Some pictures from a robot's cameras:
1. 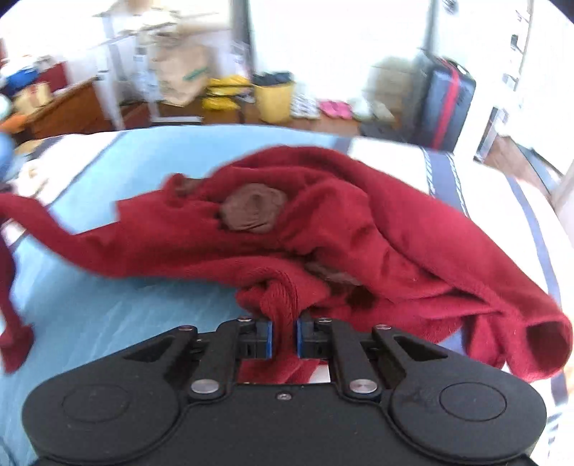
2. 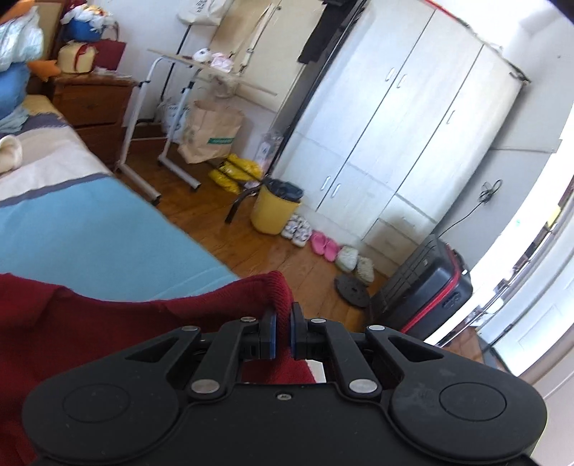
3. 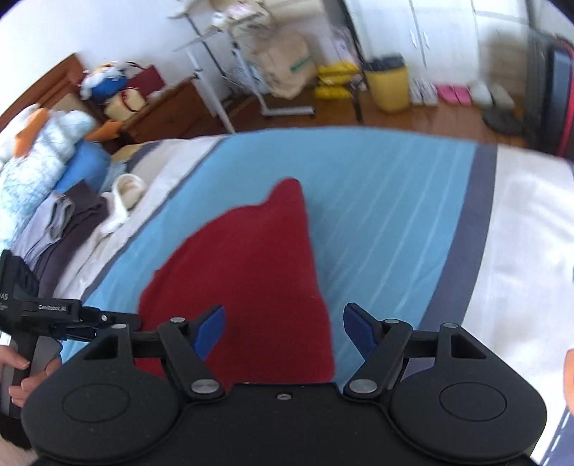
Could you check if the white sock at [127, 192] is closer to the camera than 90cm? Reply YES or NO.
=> YES.
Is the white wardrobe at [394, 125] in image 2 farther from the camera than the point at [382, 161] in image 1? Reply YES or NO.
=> YES.
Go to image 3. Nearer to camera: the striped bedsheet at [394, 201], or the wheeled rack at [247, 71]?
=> The striped bedsheet.
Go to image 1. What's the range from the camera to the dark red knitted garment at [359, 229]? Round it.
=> 16cm.
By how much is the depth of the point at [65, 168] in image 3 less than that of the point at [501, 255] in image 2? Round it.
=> 34cm.
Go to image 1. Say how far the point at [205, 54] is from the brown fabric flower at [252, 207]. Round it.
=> 167cm.
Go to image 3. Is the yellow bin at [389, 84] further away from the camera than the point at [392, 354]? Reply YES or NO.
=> YES.
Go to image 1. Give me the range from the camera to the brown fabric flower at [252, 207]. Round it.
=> 18cm.
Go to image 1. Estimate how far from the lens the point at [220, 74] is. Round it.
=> 157cm.
